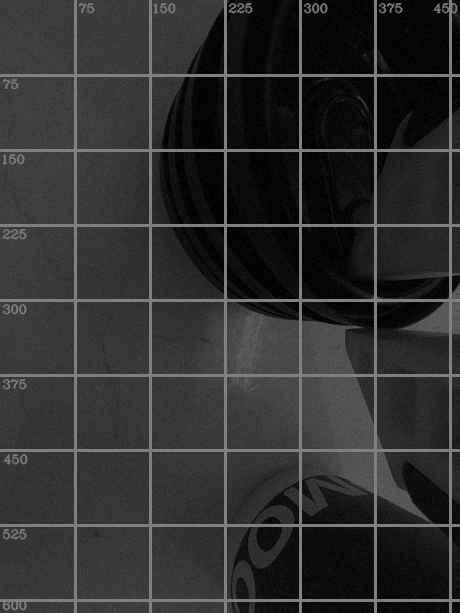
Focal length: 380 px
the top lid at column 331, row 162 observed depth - 97mm
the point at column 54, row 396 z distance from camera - 114mm
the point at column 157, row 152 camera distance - 123mm
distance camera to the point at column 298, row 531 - 113mm
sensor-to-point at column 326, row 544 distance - 104mm
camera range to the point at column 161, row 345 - 127mm
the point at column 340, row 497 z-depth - 123mm
